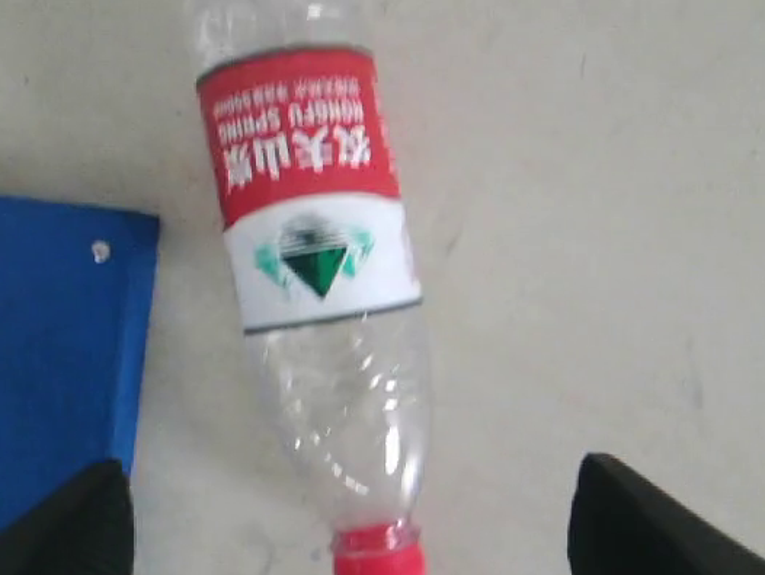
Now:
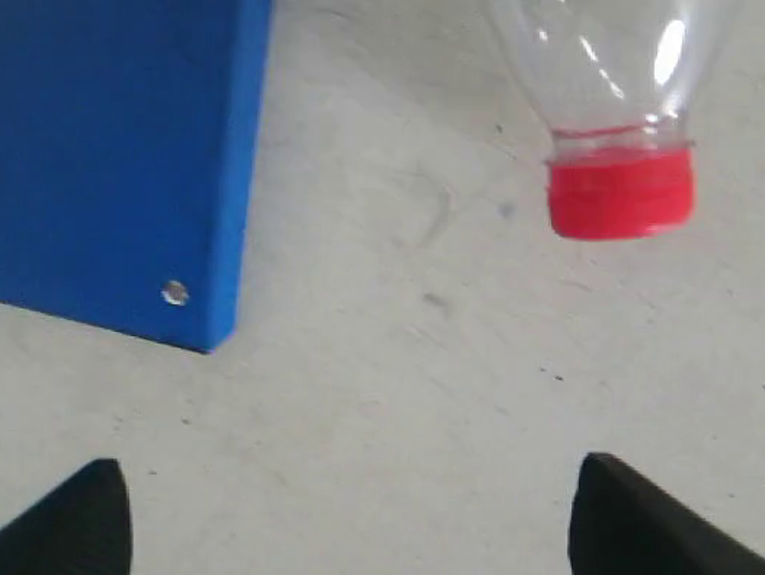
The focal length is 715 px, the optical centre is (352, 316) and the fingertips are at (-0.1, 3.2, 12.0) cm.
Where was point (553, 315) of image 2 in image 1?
out of view
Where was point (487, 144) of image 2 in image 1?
[298, 508]
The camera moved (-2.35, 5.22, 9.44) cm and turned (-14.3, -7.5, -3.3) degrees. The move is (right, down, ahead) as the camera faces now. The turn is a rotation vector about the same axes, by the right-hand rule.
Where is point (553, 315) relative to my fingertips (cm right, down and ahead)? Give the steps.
In image 1: out of view, so can't triangulate
Estimated depth: about 21.3 cm
Right of the camera = (x - centre x) * depth / focal length = (553 - 352) * 21.3 / 715 = 6.0 cm
Down from the camera = (y - centre y) * depth / focal length = (315 - 316) * 21.3 / 715 = 0.0 cm
From the fingertips = (right, down, depth) - fingertips = (6.0, 0.0, 21.3) - (-0.1, 3.2, 12.0) = (6.1, -3.2, 9.3) cm
Between the fingers? no
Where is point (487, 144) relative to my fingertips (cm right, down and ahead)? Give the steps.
In image 1: (298, 508)
Lens distortion: small
With the camera's turn undone = (298, 508) rotated by (14.3, 7.5, 3.3) degrees = (387, 324)
Disparity in y = 324 - 144 = 180 px
Pixels from centre = 324 - 316 = 8 px
Depth = (focal length * move down - pixels from centre * move ahead) / disparity = (715 * 5.22 - 8 * 9.44) / 180 = (3732.3 - 75.52) / 180 = 3656.78 / 180 = 20.3 cm
Right of the camera = (x - centre x) * depth / focal length = (487 - 352) * 20.3 / 715 = 3.8 cm
Down from the camera = (y - centre y) * depth / focal length = (144 - 316) * 20.3 / 715 = -4.9 cm
From the fingertips = (right, down, depth) - fingertips = (3.8, -4.9, 20.3) - (-0.1, 3.2, 12.0) = (3.9, -8.1, 8.3) cm
Between the fingers? no
